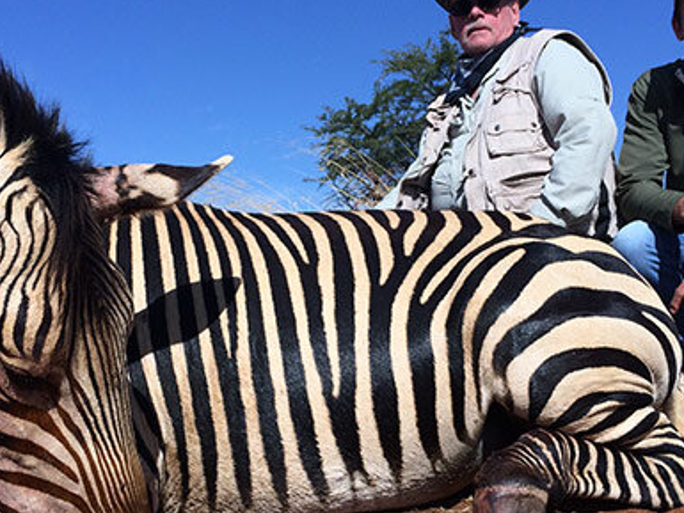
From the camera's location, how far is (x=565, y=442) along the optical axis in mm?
2734

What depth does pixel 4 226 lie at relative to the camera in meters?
2.08

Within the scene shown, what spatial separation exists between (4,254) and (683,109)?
154 inches

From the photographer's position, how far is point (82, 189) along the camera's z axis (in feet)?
7.60

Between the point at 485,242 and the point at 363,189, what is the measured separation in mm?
5258

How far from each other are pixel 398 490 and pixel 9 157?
1.92 meters

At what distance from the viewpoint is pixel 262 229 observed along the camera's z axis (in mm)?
3142

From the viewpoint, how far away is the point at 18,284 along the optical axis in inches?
78.2

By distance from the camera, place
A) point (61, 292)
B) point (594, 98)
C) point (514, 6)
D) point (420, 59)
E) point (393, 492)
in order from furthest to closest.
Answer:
point (420, 59) > point (514, 6) > point (594, 98) > point (393, 492) > point (61, 292)

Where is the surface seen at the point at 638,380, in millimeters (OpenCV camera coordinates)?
(1166, 488, 2802)

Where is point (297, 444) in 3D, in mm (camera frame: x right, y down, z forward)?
(-170, 722, 2734)

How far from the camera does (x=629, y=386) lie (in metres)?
2.79

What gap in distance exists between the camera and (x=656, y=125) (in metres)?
4.42

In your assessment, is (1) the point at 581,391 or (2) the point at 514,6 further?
(2) the point at 514,6

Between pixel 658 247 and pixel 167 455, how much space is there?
10.4 feet

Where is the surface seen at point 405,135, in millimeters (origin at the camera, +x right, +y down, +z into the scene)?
(1086, -2052, 12019)

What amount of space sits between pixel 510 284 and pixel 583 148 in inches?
55.1

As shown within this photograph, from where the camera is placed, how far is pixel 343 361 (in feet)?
9.17

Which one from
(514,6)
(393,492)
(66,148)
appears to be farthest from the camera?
(514,6)

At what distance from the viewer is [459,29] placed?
5051mm

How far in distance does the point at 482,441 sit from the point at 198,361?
3.88 feet

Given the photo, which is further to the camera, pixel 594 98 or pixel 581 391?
pixel 594 98

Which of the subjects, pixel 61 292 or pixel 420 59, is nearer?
pixel 61 292
